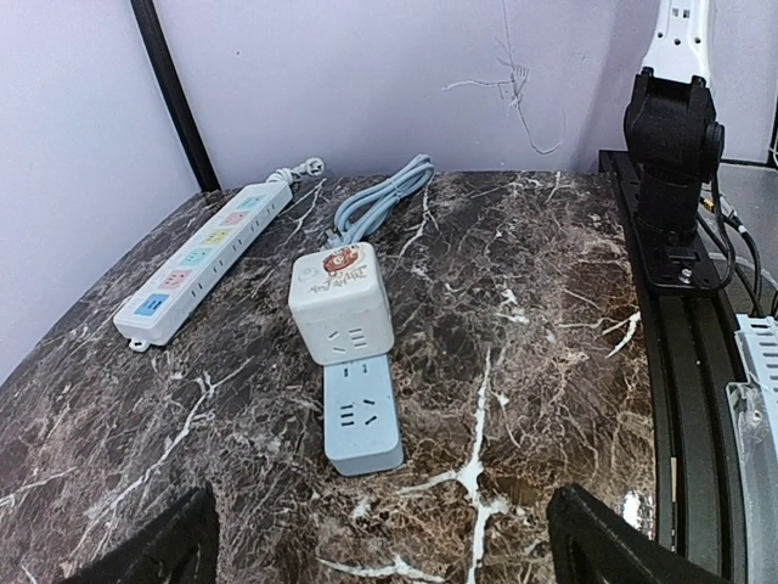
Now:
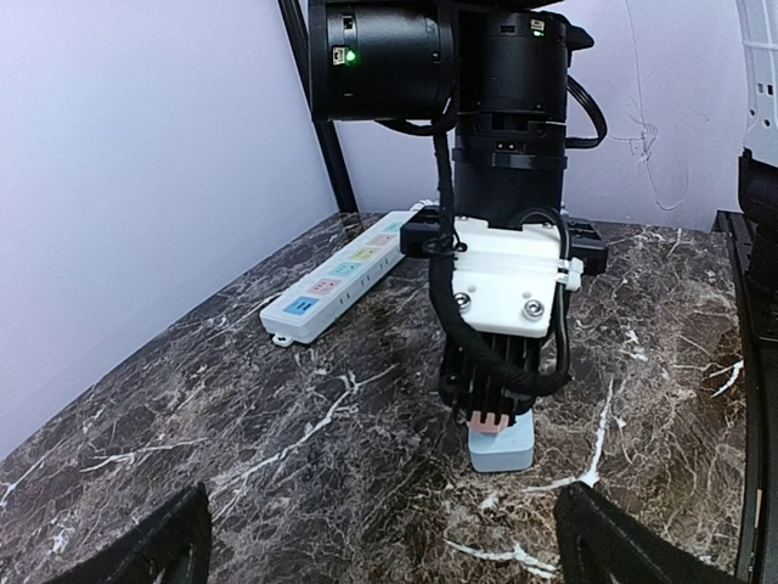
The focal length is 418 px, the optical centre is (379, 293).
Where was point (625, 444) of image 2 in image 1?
[510, 425]
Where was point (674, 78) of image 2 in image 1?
[545, 16]
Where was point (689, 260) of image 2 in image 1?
[571, 205]
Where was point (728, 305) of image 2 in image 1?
[618, 251]
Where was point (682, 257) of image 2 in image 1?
[562, 202]
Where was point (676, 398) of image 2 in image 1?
[565, 363]
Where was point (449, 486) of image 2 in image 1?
[315, 495]
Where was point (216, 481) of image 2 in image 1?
[89, 515]
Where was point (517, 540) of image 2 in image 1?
[396, 552]
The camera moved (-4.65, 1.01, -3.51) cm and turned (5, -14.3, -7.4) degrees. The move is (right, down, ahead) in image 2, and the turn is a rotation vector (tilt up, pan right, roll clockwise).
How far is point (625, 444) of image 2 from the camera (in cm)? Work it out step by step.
In image 1: (510, 425)
Lens distortion: too large to triangulate
Estimated depth ~ 24.4 cm
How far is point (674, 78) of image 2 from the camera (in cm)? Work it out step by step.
In image 1: (545, 16)
Lens distortion: too large to triangulate
Estimated depth ~ 43.1 cm
